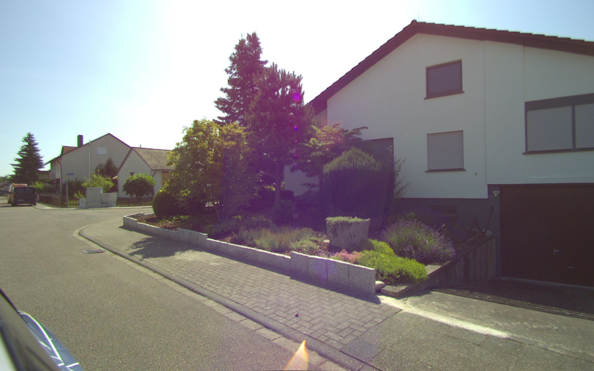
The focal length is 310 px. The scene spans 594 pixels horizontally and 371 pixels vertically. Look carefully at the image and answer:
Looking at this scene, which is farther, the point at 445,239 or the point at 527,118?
the point at 527,118

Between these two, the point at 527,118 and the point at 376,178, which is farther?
the point at 527,118

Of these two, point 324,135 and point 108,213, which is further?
point 108,213

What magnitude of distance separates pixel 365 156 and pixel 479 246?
3730 millimetres

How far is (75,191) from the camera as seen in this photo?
3825 cm

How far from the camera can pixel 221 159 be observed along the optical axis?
10.3m

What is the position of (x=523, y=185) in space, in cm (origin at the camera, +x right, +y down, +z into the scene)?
(779, 4, 1040)

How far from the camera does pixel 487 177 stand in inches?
420

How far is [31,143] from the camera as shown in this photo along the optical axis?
66719mm

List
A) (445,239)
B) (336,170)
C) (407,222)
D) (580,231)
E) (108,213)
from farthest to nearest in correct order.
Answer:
(108,213), (580,231), (336,170), (407,222), (445,239)

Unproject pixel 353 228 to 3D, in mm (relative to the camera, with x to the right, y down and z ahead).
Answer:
(1233, 869, 6251)

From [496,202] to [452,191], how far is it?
139 centimetres

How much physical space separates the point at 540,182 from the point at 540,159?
745mm

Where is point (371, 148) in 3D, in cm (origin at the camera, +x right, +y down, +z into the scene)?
(299, -130, 1164)

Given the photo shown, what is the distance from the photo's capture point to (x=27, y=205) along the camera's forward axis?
31.8m

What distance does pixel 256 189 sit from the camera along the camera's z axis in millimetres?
11331

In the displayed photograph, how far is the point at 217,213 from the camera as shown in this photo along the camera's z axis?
12643mm

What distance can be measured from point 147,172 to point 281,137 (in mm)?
25173

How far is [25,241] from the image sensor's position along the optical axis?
9.49 meters

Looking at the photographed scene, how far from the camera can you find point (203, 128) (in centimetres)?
1035

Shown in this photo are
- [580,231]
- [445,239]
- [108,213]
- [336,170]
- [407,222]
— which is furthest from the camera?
[108,213]

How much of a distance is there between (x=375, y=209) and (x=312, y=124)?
15.0ft

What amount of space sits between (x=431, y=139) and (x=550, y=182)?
3.86 metres
